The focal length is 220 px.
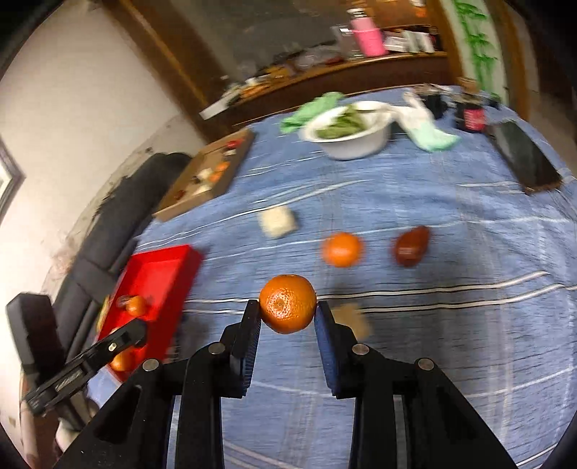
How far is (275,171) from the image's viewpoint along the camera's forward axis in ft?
1.277

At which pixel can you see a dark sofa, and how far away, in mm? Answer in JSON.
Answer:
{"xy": [118, 213], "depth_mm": 1030}

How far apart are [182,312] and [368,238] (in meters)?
0.258

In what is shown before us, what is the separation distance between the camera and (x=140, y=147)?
46.84 inches

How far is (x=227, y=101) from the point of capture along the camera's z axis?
885 millimetres

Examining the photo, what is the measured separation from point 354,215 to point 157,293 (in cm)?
33.9

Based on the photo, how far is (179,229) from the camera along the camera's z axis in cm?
43.9

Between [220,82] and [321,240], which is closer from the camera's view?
[321,240]

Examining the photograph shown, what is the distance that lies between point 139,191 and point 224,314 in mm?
1256

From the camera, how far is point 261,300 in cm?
11.8

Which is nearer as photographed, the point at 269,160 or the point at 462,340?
the point at 462,340

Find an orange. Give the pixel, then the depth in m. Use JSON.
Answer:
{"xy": [287, 303], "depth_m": 0.110}

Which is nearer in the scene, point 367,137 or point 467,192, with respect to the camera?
point 467,192

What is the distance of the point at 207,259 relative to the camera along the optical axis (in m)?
0.324

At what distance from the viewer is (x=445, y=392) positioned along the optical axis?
0.048 m

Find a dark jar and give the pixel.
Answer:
(472, 119)

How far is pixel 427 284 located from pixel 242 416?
0.198m

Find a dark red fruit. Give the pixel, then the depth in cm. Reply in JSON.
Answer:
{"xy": [410, 245], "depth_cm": 15.9}

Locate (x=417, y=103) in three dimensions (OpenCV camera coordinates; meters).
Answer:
(0.214, -0.235, 0.252)

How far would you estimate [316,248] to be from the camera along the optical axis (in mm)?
239

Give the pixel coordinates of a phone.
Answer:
[526, 158]

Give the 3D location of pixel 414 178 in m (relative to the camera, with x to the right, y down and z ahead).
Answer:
(0.155, -0.084, 0.223)

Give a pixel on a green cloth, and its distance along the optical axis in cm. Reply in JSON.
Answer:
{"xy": [313, 108], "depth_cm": 46.0}
